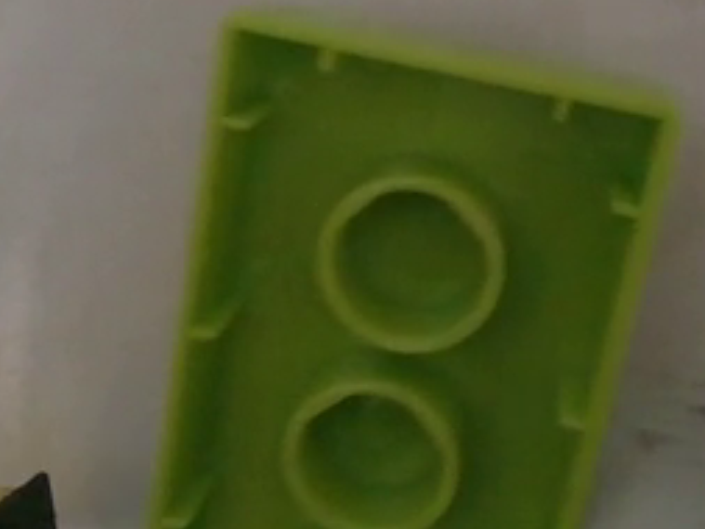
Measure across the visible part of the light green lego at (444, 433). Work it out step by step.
True size ≈ 3.3 cm
Endpoints: (174, 389), (595, 459)
Size in the image = √((595 - 174)² + (459 - 389)²) = 427 px
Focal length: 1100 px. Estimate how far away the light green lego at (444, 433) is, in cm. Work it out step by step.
Depth = focal length · true size / size in the image = 1100 · 3.3 / 427 = 8.5 cm
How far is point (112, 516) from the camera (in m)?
0.101
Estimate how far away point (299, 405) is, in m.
0.087
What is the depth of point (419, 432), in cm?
8.6
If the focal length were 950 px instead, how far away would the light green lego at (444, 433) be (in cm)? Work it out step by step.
Depth = focal length · true size / size in the image = 950 · 3.3 / 427 = 7.3 cm
